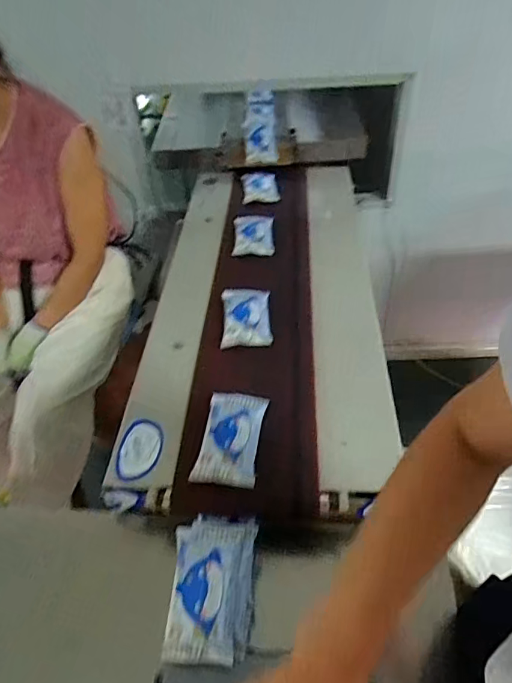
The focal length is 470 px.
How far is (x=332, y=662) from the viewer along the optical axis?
297 mm

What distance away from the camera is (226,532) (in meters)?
0.595

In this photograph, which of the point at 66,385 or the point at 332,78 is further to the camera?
the point at 332,78

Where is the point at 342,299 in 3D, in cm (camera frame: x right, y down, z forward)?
(33.9, -16.5, 183.3)

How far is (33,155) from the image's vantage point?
3.001 feet

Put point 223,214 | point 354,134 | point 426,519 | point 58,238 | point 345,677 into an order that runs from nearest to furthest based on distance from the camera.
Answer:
point 345,677 → point 426,519 → point 58,238 → point 223,214 → point 354,134

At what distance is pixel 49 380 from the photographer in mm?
1008

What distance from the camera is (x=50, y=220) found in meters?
0.995

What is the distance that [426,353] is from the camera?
6.465ft

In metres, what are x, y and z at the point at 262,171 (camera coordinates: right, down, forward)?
(0.018, -0.473, 1.308)

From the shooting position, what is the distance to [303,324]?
4.009 ft

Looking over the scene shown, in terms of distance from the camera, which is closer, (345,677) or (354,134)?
(345,677)

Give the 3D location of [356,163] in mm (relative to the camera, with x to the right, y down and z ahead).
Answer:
(299, -527, 1393)

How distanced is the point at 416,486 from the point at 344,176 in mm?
1129

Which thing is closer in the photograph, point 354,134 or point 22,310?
point 22,310

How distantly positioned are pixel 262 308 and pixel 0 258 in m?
0.651

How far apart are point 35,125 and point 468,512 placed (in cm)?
97.8

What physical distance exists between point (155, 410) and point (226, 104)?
2.580 ft

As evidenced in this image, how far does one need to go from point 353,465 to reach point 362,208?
1040 mm

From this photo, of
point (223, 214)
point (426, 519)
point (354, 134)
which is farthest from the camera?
point (354, 134)

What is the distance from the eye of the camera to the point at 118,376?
1443mm

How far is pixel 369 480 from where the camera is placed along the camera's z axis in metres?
0.642

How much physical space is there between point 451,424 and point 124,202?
1.157m
